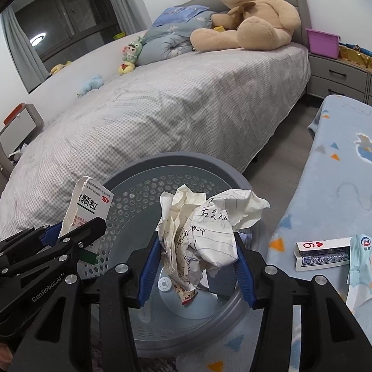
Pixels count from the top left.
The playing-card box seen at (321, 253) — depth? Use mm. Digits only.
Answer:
115
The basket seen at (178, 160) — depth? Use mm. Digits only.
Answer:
255
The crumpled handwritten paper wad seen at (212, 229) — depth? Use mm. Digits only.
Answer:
105
